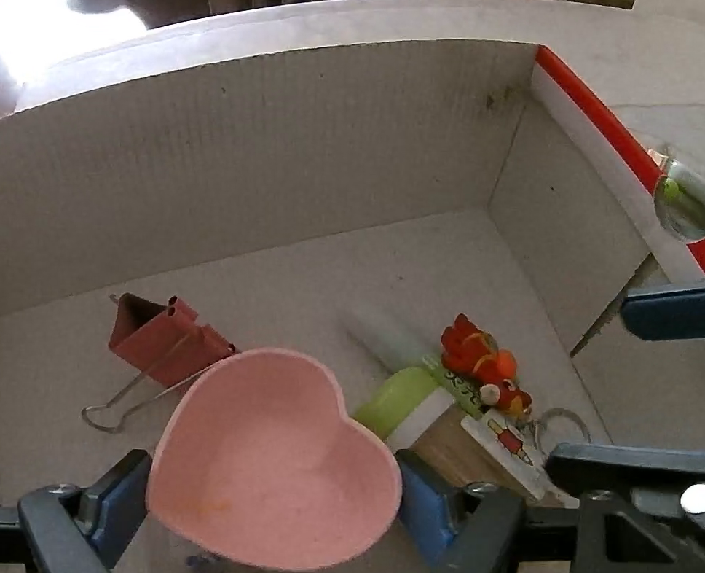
Checking: how far is the dark red binder clip at pixel x=162, y=340 from my camera right now?
Answer:
19.1 cm
Distance of the pink heart-shaped bowl at pixel x=274, y=460 relative to the surface at x=628, y=221?
Answer:
16.6 cm
Which is nearer to us in this shot, the surface at x=452, y=516 or the open cardboard box at pixel x=205, y=150?
Answer:
The surface at x=452, y=516
Based on this photo, what's the distance between the surface at x=703, y=205 and the surface at x=97, y=438?
Answer:
40.5 cm
